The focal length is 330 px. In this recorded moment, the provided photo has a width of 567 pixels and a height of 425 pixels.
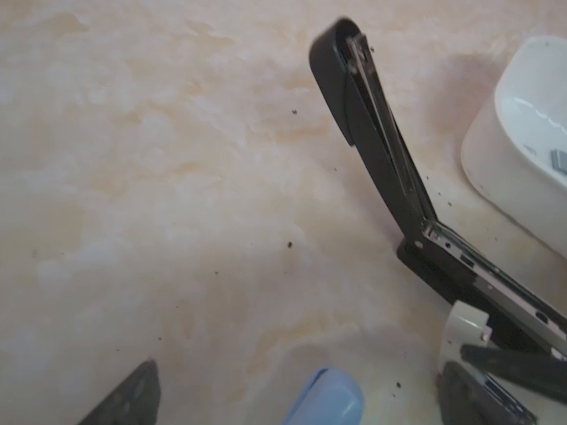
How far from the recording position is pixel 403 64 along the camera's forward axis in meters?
0.331

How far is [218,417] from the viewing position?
189 millimetres

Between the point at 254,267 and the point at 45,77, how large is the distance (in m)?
0.215

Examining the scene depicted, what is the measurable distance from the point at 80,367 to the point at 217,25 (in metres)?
0.280

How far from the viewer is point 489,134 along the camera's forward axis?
238mm

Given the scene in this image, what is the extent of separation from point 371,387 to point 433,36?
0.349 m

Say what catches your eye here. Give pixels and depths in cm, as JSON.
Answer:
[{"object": "metal staple channel", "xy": [499, 293], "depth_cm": 21.2}, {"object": "marble-look table", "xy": [94, 155], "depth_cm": 23.8}, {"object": "white bin", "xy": [550, 230], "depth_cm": 24.8}]

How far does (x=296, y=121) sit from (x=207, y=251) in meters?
0.128

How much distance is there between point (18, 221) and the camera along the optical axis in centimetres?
21.3

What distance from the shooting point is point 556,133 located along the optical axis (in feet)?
1.049

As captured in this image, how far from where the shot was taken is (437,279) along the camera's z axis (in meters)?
0.233

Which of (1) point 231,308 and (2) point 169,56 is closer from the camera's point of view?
(1) point 231,308

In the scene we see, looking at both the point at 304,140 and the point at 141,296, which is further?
the point at 304,140

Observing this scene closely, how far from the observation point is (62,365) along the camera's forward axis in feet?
0.616

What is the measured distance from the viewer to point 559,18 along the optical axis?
1.381ft

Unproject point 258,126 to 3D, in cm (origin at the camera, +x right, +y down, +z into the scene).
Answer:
(-2.0, -6.8, 27.0)

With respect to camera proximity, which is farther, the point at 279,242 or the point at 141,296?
the point at 279,242

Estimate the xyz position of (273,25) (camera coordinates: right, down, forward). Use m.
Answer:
(-0.010, -0.178, 0.323)
